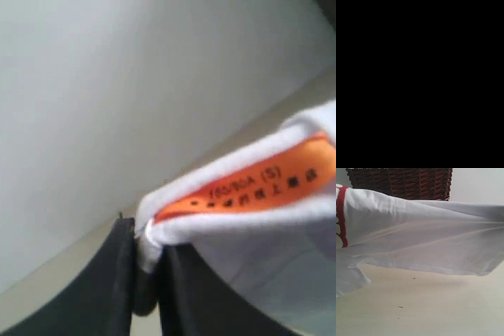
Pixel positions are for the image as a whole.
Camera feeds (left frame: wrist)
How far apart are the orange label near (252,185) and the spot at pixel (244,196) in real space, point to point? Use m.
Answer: Roughly 0.004 m.
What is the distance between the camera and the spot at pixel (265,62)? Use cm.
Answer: Somewhere near 56.0 cm.
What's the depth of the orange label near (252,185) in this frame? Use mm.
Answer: About 101 mm.
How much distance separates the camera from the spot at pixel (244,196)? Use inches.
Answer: I'd estimate 4.0 in.
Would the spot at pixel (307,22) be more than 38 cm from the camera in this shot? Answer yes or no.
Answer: yes
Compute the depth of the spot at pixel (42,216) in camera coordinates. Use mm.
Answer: About 715 mm.
